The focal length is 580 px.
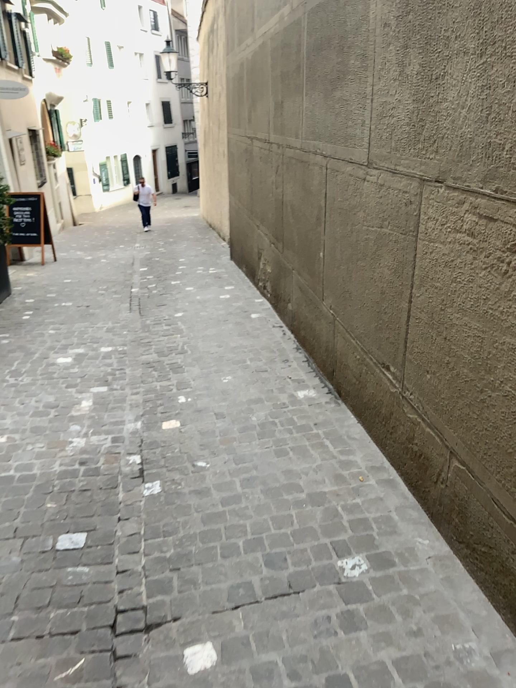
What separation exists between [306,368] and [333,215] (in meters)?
1.16

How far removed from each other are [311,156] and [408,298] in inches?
66.0

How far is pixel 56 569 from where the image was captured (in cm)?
216

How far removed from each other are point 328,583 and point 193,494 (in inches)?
31.9

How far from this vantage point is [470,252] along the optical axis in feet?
5.97

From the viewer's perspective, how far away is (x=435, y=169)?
2033 mm

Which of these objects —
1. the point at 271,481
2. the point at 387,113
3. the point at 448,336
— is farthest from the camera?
the point at 271,481

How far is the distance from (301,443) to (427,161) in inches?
59.9

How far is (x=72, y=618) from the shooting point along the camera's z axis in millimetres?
1926

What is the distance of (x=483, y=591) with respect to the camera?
74.1 inches

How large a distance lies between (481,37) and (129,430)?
2521mm

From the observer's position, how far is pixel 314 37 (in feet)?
11.6

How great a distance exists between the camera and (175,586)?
205 centimetres

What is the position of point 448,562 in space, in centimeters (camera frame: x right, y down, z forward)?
(68, 80, 206)

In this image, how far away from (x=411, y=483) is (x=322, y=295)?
147cm

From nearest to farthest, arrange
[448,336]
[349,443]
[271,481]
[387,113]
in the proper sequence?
[448,336] < [387,113] < [271,481] < [349,443]

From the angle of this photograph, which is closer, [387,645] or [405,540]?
[387,645]

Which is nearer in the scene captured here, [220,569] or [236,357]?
[220,569]

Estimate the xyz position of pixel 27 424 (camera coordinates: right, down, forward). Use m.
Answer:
(-1.34, 0.51, 3.35)

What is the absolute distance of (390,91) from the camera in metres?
2.37

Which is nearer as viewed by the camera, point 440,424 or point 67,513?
point 440,424

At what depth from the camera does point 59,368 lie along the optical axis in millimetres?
4223

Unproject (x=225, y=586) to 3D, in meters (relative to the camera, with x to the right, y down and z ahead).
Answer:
(-0.11, 0.88, 2.02)
